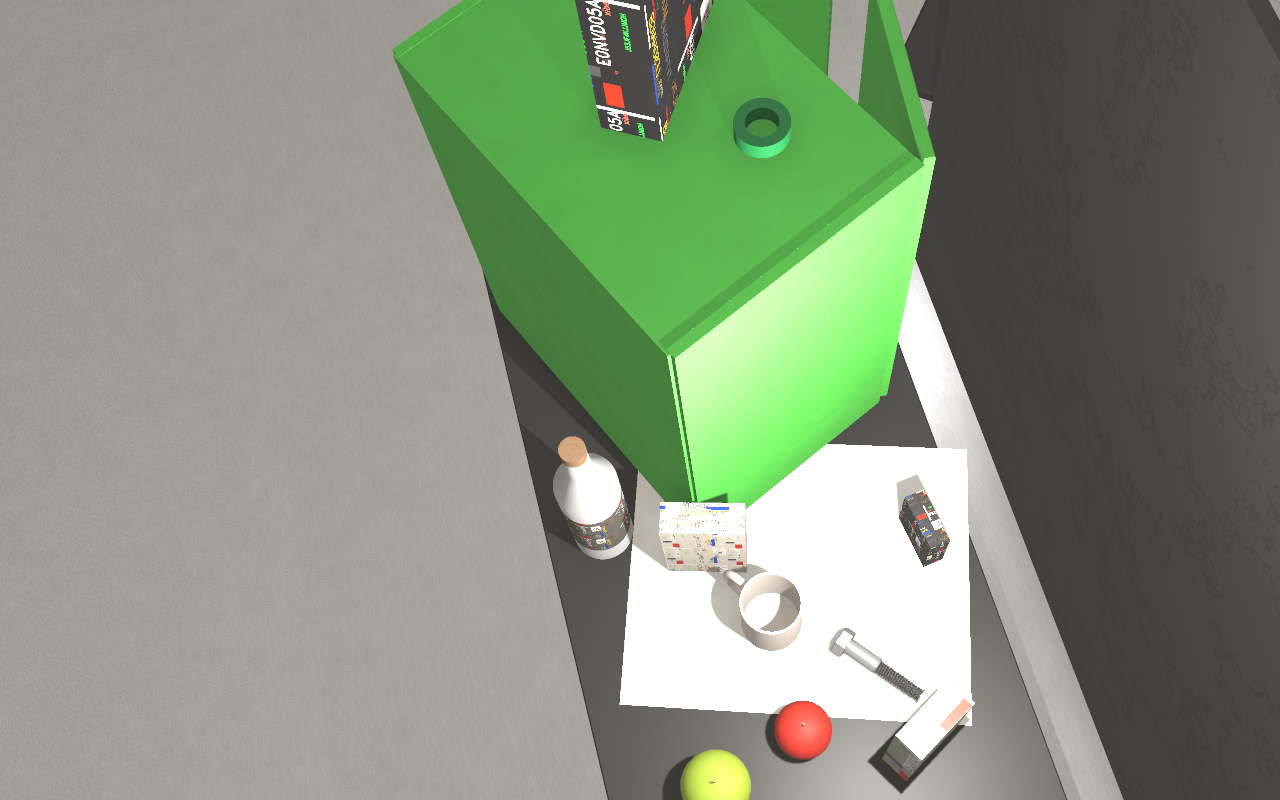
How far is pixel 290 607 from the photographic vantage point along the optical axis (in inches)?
106.56

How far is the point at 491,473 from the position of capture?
2.78 meters

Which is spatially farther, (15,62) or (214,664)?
(15,62)

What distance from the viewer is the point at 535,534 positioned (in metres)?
2.72

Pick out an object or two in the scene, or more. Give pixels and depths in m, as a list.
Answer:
- box (927, 729): 1.426 m

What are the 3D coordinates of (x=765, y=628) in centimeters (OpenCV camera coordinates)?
(15.4, 28.1, 166.2)

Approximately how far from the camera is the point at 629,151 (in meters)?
1.27

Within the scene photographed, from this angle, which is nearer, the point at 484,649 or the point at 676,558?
the point at 676,558

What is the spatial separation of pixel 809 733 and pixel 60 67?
8.651ft

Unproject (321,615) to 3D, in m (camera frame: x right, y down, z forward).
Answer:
(-0.635, 0.429, 2.694)

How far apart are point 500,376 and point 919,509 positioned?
4.602ft

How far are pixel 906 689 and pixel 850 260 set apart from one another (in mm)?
577

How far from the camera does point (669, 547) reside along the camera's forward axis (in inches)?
63.18

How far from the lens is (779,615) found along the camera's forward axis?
65.59 inches

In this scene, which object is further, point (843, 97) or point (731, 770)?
point (731, 770)

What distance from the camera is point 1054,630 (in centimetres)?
255.5

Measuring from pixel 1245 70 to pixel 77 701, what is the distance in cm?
235.7

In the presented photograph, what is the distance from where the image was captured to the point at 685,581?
5.568ft
